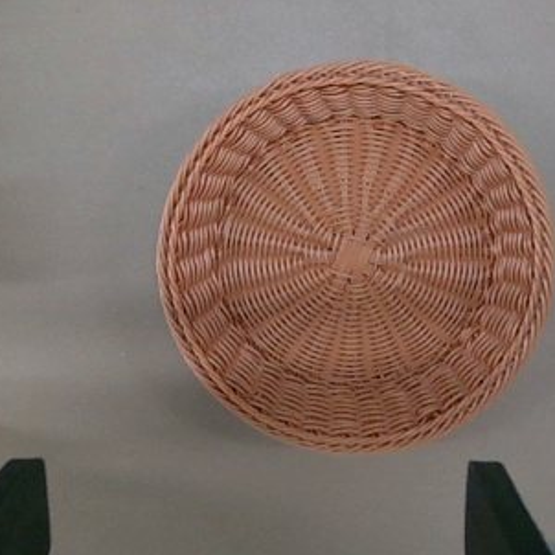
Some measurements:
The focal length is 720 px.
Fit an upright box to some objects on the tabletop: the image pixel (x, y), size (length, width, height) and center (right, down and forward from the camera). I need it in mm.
round wicker basket: [353, 256], [283, 282, 58], [58, -14, 550] mm

